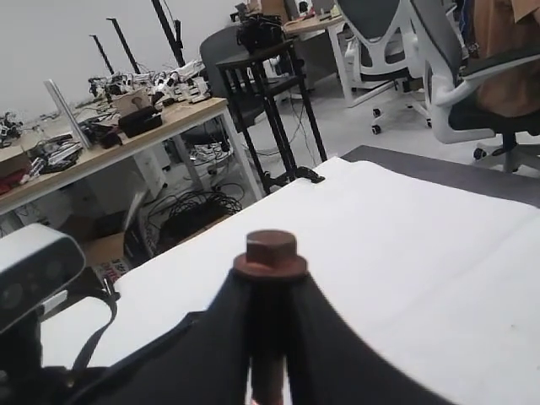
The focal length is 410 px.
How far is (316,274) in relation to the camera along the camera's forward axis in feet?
1.739

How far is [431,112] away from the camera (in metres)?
1.675

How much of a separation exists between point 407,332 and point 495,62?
1.250 m

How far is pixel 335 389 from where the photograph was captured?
2.50 inches

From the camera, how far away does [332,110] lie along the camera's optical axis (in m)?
3.735

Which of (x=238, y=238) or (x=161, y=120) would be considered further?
(x=161, y=120)

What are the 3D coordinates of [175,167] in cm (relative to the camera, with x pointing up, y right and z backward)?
(14.7, -82.4, -358.1)

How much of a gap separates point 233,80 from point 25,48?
2271 mm

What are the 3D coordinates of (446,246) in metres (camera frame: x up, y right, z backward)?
(-0.074, 0.209, -0.497)

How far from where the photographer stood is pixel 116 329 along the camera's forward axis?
56.9 centimetres

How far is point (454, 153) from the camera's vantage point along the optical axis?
2237 mm

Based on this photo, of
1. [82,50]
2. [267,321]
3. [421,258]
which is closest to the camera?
[267,321]

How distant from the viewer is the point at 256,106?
2.487 m

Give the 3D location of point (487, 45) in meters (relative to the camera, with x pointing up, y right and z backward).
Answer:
(0.469, 0.732, -1.413)

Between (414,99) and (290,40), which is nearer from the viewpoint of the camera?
(290,40)

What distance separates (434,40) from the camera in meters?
1.511

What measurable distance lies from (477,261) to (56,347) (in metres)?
0.552

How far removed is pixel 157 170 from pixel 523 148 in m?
2.467

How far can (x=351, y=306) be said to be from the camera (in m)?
0.459

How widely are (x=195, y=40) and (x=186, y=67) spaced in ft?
7.427

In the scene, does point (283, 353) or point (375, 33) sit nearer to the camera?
point (283, 353)

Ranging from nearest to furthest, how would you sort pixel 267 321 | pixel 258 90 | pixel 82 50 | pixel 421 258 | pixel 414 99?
pixel 267 321 → pixel 421 258 → pixel 258 90 → pixel 414 99 → pixel 82 50

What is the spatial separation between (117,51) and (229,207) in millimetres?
2408
